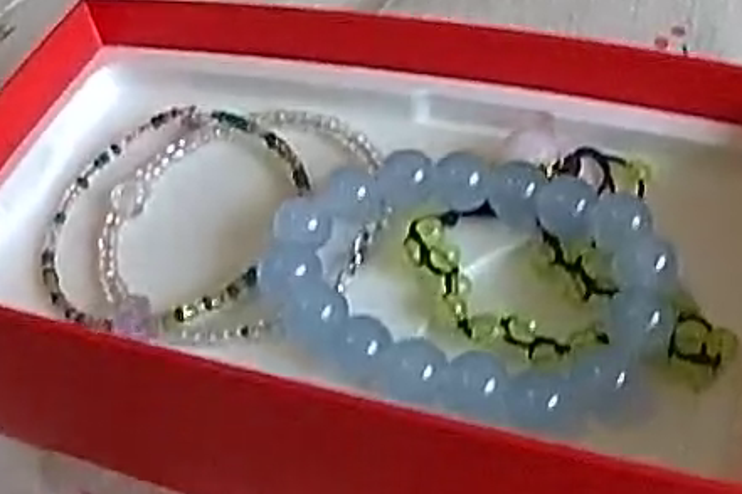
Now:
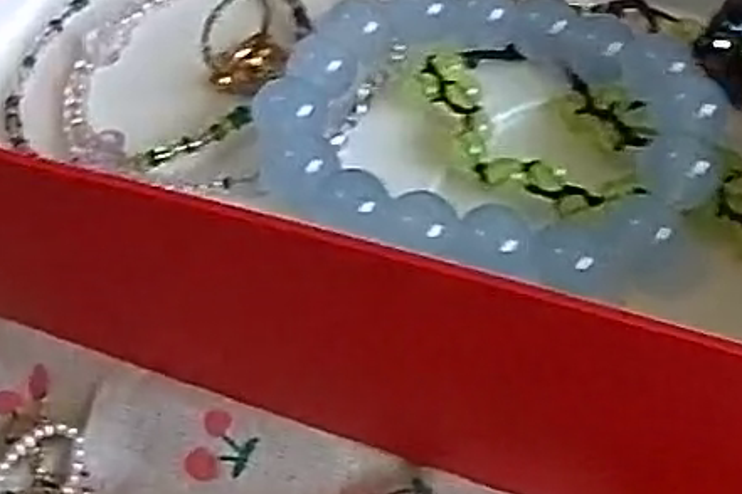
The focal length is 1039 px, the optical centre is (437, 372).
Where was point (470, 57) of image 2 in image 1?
[448, 218]
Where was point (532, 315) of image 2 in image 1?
[511, 456]
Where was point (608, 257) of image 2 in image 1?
[573, 396]
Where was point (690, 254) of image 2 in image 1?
[645, 392]
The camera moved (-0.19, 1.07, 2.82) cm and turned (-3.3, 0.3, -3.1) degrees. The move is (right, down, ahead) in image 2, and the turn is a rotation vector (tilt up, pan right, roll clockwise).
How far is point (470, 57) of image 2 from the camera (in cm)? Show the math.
In image 1: (448, 218)
Lens distortion: too large to triangulate
Depth ≈ 17.1 cm
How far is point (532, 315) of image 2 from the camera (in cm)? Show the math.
In image 1: (511, 456)
Lens distortion: small
With the camera's turn undone = (511, 456) rotated by (3.3, -0.3, 3.1) degrees = (502, 400)
Shift in y = 400 − 315 = 85 px
Pixels from centre = 400 − 372 = 28 px
Depth = (focal length × move down − pixels from centre × move ahead) ÷ shift = (1039 × 1.07 − 28 × 2.82) ÷ 85 = (1111.73 − 78.96) ÷ 85 = 1032.77 ÷ 85 = 12.2 cm
